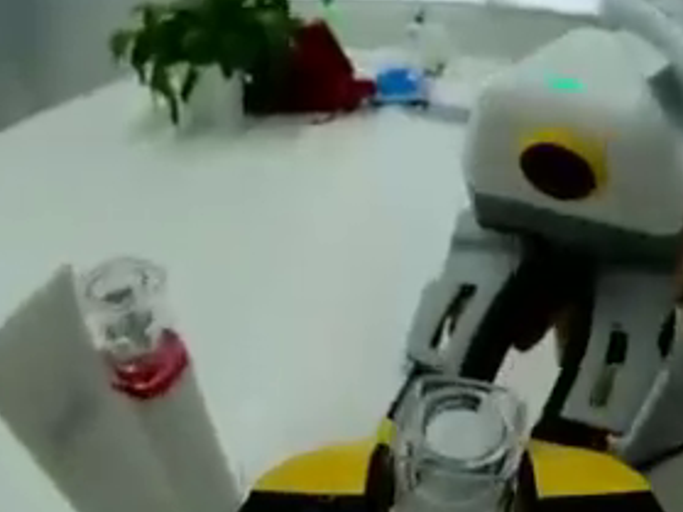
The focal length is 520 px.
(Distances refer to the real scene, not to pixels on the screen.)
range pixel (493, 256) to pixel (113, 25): 2.966 meters.
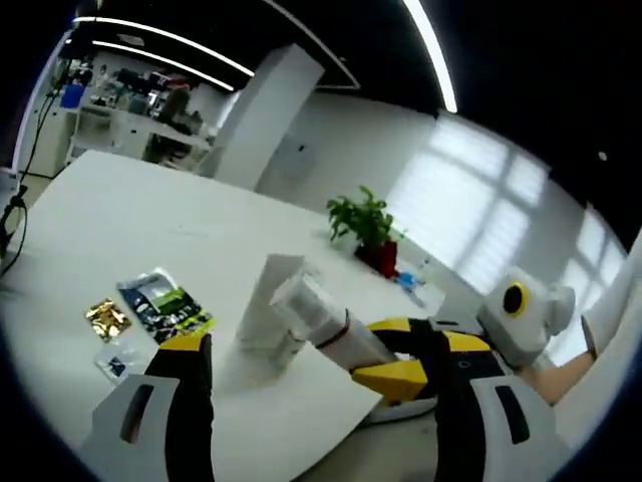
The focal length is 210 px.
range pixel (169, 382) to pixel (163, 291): 0.325 meters.
